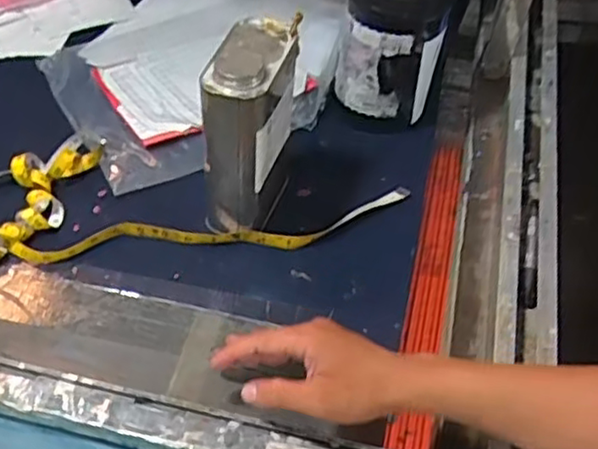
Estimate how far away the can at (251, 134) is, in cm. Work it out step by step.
Endpoints: (254, 17), (233, 231)
Actual size ≈ 20.4 cm
Apparent size = √((254 - 233)² + (231 - 17)²) = 215 px
Focal length ≈ 680 px
Depth = focal length · actual size / apparent size = 680 · 20.4 / 215 = 64.5 cm
